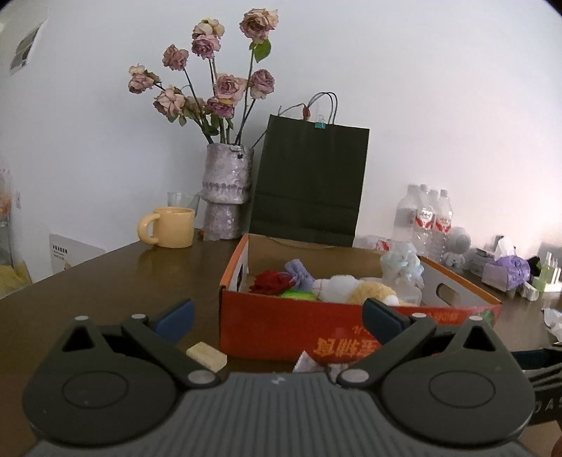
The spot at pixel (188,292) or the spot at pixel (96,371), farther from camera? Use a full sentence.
Between the spot at pixel (188,292) and the spot at pixel (96,371), the one lying at greater depth is the spot at pixel (188,292).
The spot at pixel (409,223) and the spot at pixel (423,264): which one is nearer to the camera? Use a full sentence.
Of the two, the spot at pixel (409,223) and the spot at pixel (423,264), the one nearest the camera is the spot at pixel (423,264).
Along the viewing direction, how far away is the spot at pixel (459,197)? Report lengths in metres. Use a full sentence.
The photo places the spot at pixel (459,197) at a depth of 0.674 m.
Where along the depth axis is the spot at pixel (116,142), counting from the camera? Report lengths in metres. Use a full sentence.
In this image, the depth of the spot at pixel (116,142) is roughly 0.772 m.
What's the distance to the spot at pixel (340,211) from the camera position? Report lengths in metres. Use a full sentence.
The depth at the spot at pixel (340,211) is 0.612 m.
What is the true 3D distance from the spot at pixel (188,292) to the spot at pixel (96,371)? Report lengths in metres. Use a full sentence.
A string stretched from the spot at pixel (188,292) to the spot at pixel (96,371) would measure 0.313 m.
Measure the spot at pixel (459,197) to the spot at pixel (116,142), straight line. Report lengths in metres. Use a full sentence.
The spot at pixel (459,197) and the spot at pixel (116,142) sit about 1.178 m from each other.
